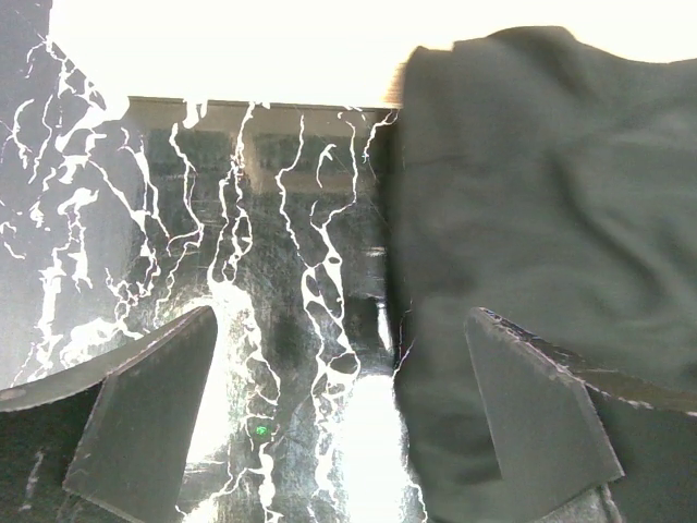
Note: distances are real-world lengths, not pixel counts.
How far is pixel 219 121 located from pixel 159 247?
0.08 meters

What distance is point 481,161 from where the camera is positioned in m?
0.26

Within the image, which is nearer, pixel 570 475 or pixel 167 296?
pixel 570 475

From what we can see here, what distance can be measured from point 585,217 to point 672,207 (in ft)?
0.19

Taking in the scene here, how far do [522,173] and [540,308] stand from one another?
82 millimetres

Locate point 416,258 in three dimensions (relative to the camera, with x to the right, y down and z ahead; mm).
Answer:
(40, -4, 257)

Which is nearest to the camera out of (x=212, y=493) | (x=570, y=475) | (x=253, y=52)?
(x=570, y=475)

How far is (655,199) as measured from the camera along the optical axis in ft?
0.86

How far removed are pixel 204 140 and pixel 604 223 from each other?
24.9cm

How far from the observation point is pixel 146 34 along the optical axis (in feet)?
0.67

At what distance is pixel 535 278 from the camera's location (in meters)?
0.26

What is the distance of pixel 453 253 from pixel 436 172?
5.0 cm

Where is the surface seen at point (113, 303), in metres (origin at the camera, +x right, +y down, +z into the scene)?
(-0.134, 0.022, 0.240)

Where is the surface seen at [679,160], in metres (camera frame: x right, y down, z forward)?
(0.206, -0.066, 0.263)

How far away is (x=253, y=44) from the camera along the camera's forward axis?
0.685ft

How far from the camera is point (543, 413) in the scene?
9.3 centimetres

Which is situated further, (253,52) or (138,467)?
(253,52)

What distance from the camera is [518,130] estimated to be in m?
0.25

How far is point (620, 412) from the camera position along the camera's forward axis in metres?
0.07

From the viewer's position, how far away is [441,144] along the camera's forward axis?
255 millimetres

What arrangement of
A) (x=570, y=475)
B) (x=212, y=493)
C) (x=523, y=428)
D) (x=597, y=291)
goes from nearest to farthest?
1. (x=570, y=475)
2. (x=523, y=428)
3. (x=212, y=493)
4. (x=597, y=291)

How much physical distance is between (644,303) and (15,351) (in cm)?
36.9

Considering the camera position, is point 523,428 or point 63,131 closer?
point 523,428
